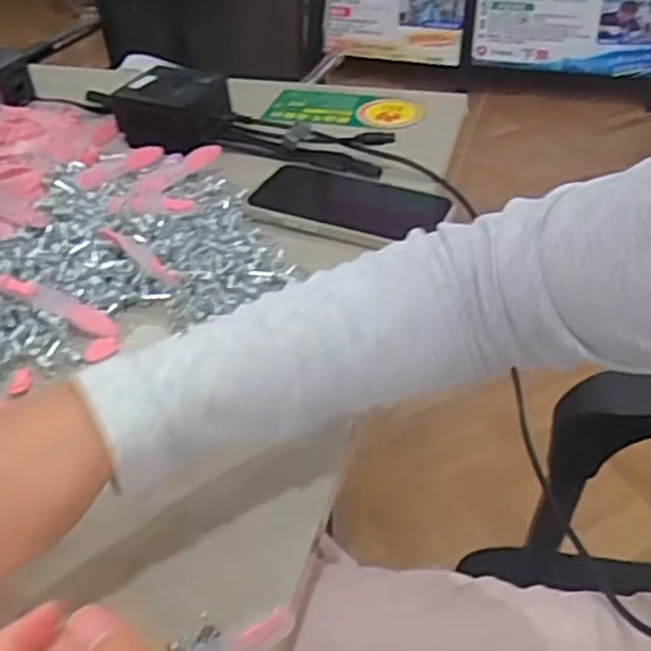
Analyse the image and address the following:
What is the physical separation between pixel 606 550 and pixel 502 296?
979 mm

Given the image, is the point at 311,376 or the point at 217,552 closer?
the point at 311,376

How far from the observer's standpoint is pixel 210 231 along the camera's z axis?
0.52 metres

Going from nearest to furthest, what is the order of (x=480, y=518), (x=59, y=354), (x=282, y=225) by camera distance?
(x=59, y=354)
(x=282, y=225)
(x=480, y=518)

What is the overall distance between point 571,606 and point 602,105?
2.03 meters

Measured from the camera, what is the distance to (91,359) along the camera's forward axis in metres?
0.44

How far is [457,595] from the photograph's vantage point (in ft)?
1.33

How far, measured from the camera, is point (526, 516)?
1.23m

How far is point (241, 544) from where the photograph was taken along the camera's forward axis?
339mm

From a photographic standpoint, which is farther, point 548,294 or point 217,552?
point 217,552

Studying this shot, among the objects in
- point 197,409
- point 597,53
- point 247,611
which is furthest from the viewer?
point 597,53

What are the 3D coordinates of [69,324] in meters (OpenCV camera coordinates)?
(-0.153, -0.001, 0.452)

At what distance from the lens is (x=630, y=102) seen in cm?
217.5

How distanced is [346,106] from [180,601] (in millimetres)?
497

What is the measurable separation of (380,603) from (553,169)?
6.606 feet

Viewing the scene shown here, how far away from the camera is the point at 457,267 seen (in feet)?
1.07

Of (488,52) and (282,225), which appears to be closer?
(282,225)

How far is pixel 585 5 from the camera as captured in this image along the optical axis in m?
2.11

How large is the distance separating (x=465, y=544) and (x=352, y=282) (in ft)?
3.22

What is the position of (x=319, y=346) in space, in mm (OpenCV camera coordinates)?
(-2, 8, 303)

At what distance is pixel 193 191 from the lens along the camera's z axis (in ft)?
1.87

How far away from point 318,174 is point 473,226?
25.0 centimetres

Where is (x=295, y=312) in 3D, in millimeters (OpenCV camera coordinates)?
(-12, -5, 306)
